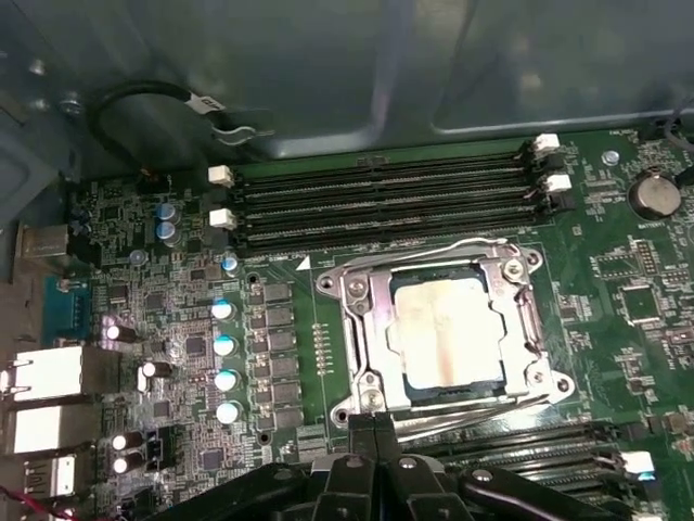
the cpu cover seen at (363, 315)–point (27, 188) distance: 12.9 cm
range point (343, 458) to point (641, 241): 17.6 cm
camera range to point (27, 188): 14.1 cm
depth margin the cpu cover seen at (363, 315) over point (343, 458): 6.9 cm
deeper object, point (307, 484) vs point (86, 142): point (86, 142)
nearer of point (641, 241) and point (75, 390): point (75, 390)
